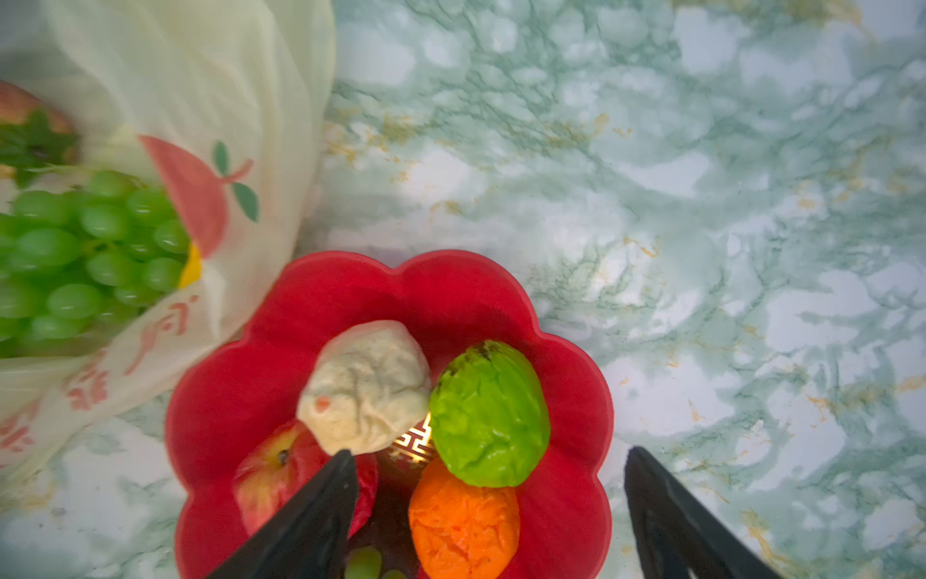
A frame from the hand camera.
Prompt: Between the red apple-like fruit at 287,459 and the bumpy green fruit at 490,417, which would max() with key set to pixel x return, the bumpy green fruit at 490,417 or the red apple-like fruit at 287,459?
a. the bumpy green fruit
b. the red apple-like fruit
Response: a

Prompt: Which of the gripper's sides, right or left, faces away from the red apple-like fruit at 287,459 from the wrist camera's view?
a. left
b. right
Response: b

